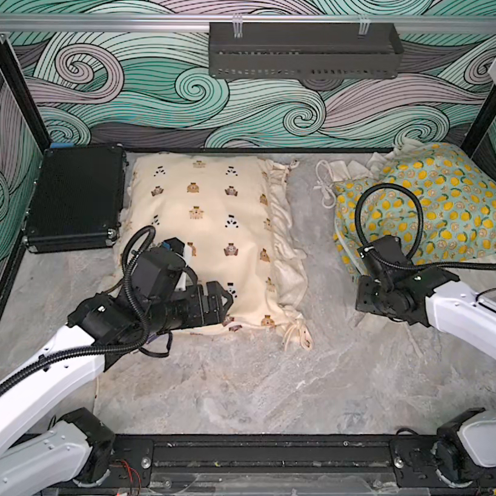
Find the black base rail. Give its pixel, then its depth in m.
(367, 466), 0.757 m
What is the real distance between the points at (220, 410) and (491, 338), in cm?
49.6
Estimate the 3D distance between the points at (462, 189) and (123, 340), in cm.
82.1
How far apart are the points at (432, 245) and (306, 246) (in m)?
0.272
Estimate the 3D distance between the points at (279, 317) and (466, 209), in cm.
48.7
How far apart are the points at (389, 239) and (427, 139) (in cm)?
66.1
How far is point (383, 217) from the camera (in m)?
1.061
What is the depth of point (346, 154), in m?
1.242
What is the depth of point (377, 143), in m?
1.270
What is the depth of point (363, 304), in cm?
80.0
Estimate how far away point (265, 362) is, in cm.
86.4
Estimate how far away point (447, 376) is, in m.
0.843
